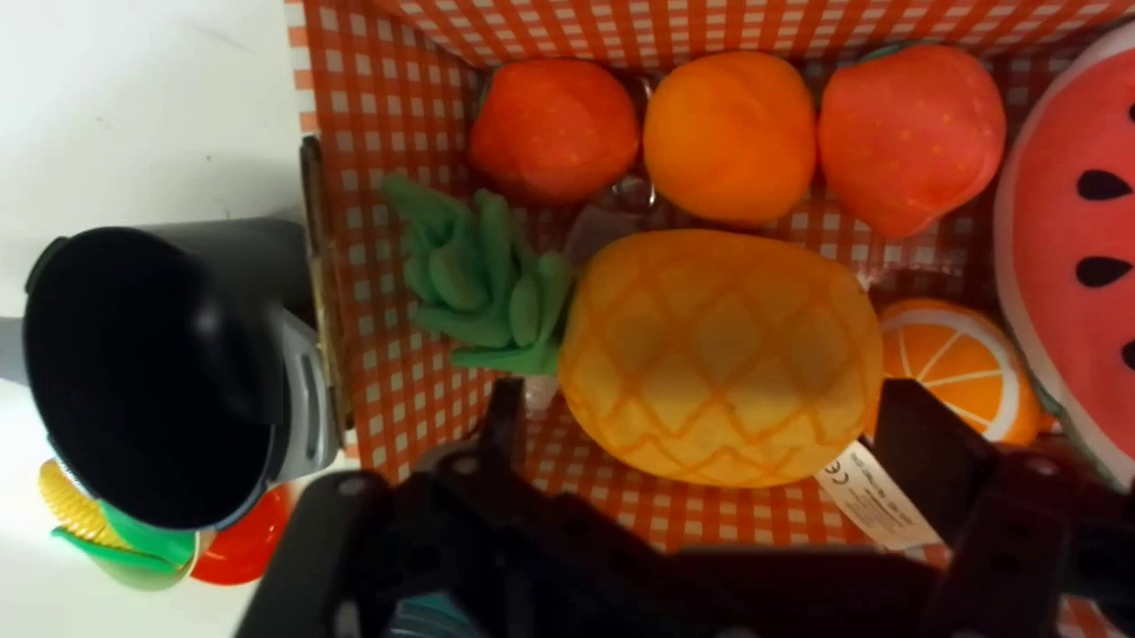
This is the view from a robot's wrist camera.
In this photo, which way should my eyes move to go from the strawberry at (911, 136) to the orange at (731, 136), right or left?
left

As the camera sees it, on which side, left or right, is the orange at (731, 136) free to be touched without a sideways swipe also catching the strawberry at (911, 136)?
left

